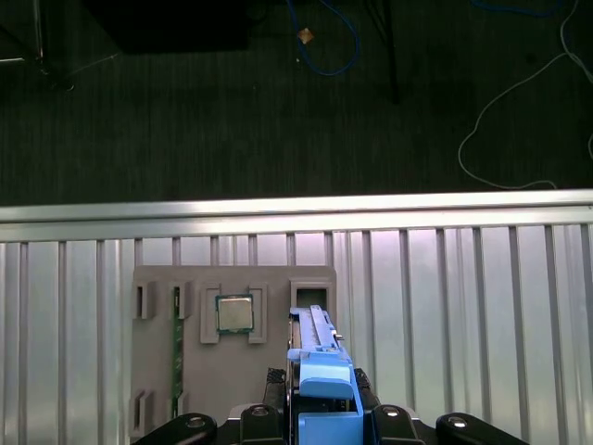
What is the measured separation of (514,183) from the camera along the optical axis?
121.7cm

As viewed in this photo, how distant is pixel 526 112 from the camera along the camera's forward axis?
1239mm

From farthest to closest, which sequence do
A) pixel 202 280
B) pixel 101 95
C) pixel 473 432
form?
pixel 101 95 → pixel 202 280 → pixel 473 432

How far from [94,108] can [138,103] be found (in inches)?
5.64

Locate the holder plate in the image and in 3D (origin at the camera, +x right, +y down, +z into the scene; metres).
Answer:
(232, 372), at (-0.065, 0.146, 0.366)

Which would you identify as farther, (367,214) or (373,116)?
(373,116)

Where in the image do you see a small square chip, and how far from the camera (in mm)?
[234, 313], 358 mm

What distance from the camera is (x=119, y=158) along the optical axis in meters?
1.177

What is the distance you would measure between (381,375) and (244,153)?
36.89 inches

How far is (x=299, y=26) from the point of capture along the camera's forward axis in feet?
4.032

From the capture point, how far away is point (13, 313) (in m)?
0.371

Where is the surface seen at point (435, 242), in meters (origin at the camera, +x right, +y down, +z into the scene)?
(0.148, 0.017, 0.388)

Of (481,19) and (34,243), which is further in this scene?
(481,19)

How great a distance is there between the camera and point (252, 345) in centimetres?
36.7

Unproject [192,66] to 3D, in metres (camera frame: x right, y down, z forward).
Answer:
(-0.345, -0.530, 1.204)

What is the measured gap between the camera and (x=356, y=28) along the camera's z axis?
123.7cm

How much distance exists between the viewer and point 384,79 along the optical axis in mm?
1228

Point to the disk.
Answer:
(320, 357)

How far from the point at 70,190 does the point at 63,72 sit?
1.292ft

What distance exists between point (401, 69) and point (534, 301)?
1052 millimetres
